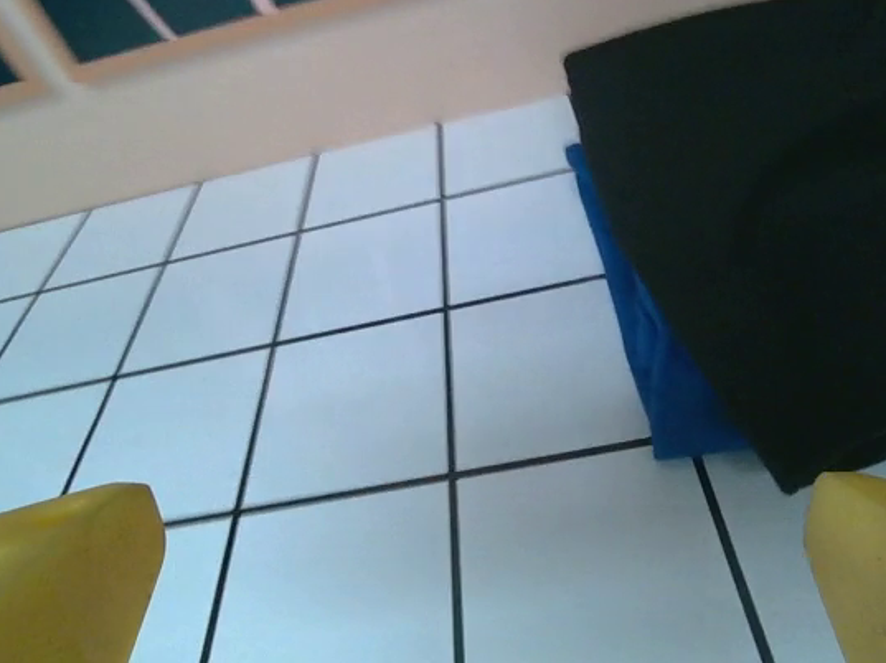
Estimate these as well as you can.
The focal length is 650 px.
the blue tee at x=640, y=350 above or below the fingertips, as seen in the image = above
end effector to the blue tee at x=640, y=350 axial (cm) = 17.1
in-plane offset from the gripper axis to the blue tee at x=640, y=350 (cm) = right by 7.3; down by 8.3
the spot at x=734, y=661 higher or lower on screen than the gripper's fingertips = lower
